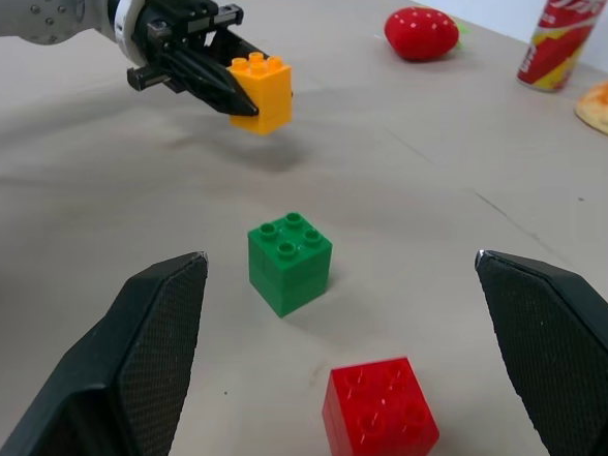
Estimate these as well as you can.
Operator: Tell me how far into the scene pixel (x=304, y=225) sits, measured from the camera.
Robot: about 8.0 inches
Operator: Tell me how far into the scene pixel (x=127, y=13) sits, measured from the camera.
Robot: about 10.2 inches
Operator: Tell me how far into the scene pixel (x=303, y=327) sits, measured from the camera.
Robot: about 8.1 inches
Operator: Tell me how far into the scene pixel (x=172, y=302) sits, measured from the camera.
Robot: about 3.0 inches
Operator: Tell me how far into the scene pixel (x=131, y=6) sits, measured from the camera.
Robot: about 10.2 inches
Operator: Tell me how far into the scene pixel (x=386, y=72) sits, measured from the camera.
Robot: about 18.4 inches
